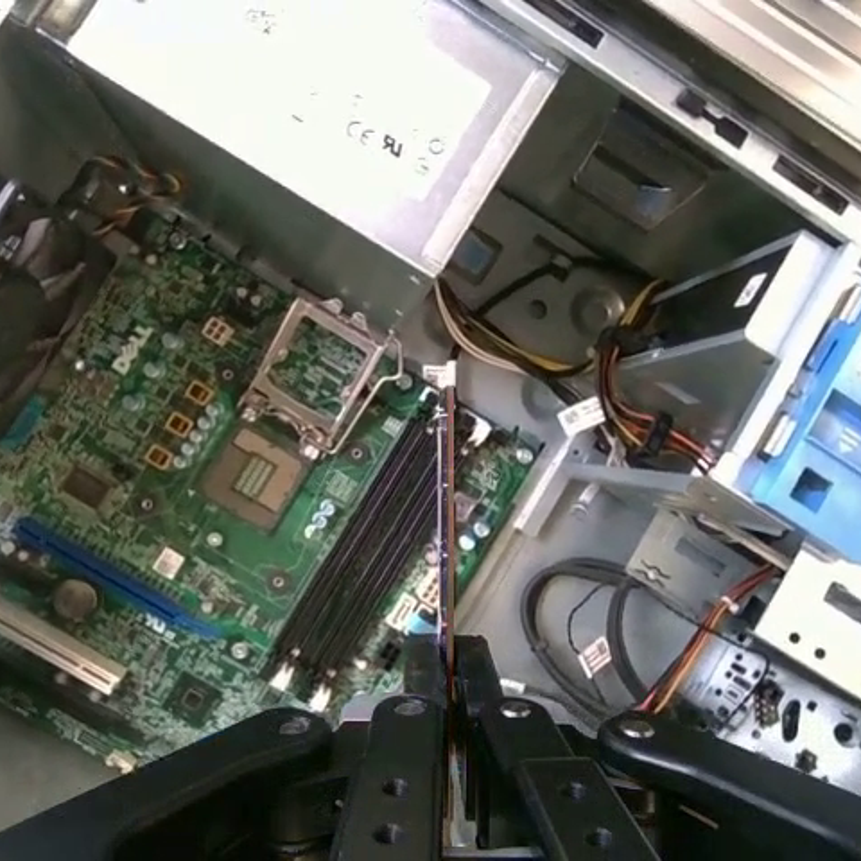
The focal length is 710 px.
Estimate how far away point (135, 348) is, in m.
0.346
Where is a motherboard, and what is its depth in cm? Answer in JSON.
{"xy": [187, 547], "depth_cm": 34.9}
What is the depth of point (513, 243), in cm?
37.2
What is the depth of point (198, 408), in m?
0.348
